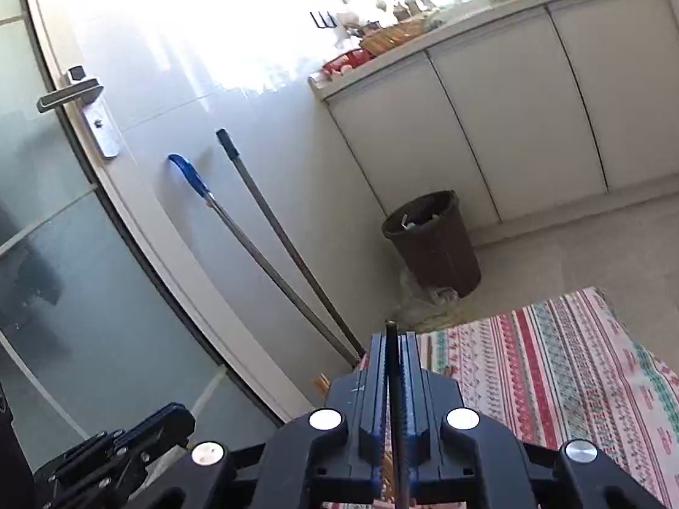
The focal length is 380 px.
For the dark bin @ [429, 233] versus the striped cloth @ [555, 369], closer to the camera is the striped cloth.
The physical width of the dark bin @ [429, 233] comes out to 215 mm.
